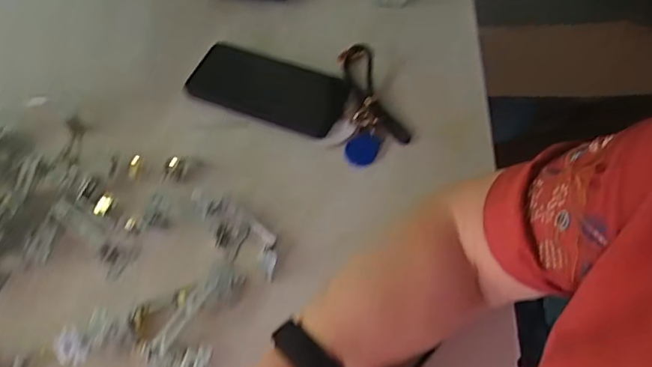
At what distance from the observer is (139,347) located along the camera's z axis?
445mm

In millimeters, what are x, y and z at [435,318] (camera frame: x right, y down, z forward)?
(82, 101, 408)

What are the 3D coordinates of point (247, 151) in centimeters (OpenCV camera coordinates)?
(-8.1, -3.3, 56.4)

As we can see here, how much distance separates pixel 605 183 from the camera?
31.9 cm

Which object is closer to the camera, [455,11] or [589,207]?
[589,207]

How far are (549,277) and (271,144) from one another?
299mm

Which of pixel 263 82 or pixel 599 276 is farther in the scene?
pixel 263 82

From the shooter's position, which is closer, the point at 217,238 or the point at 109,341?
the point at 109,341

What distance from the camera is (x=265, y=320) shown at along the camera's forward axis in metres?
0.473

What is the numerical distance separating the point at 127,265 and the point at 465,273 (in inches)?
11.96

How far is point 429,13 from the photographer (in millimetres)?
689

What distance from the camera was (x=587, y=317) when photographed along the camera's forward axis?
1.031 feet

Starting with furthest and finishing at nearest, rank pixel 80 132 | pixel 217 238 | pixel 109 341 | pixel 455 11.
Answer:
pixel 455 11 > pixel 80 132 > pixel 217 238 > pixel 109 341

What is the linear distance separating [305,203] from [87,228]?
20.3cm

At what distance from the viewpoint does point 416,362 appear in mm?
418

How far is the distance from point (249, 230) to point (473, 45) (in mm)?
471

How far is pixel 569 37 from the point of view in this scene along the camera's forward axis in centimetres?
85.6

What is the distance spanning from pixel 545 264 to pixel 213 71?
0.396m

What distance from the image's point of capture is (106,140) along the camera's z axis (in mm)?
579

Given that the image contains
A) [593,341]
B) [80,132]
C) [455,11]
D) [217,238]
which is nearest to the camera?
[593,341]

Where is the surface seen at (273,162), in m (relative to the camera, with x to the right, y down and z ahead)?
(-0.054, -0.022, 0.553)

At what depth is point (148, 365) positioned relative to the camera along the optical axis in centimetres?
44.3

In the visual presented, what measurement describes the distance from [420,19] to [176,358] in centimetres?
48.4
